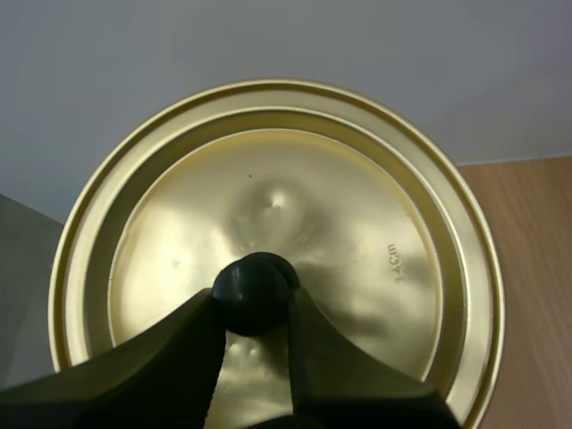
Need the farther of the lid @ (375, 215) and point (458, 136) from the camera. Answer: point (458, 136)
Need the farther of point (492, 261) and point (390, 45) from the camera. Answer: point (390, 45)
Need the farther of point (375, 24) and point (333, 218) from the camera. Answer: point (375, 24)
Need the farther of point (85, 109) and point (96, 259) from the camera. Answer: point (85, 109)
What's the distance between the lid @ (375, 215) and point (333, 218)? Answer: 18 millimetres
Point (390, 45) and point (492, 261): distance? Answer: 163 millimetres
